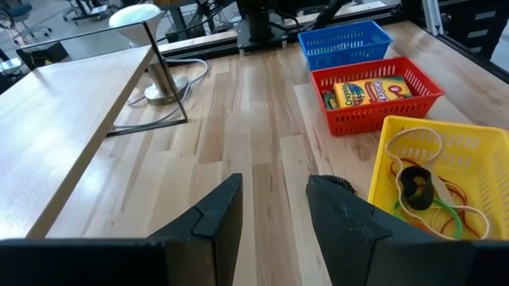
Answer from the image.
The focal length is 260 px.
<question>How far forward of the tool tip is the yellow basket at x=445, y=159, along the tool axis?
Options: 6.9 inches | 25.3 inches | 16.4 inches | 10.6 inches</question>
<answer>6.9 inches</answer>
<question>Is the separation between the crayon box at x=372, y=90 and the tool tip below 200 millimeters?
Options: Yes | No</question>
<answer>No</answer>
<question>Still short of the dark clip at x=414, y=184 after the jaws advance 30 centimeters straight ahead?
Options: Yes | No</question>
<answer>No</answer>
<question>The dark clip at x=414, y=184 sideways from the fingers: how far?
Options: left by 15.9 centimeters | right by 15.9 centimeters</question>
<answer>right by 15.9 centimeters</answer>
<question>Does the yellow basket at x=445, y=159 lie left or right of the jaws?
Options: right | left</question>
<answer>right</answer>
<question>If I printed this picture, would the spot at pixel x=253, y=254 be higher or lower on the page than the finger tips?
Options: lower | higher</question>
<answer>lower</answer>
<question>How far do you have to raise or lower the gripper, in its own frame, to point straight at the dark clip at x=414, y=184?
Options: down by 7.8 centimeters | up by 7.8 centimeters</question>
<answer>down by 7.8 centimeters</answer>
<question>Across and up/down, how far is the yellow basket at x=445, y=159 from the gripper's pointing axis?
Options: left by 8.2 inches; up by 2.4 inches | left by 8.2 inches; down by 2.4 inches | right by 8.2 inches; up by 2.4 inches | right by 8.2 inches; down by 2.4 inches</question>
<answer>right by 8.2 inches; down by 2.4 inches</answer>
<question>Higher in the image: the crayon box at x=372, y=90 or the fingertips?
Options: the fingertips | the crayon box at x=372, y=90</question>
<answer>the crayon box at x=372, y=90</answer>
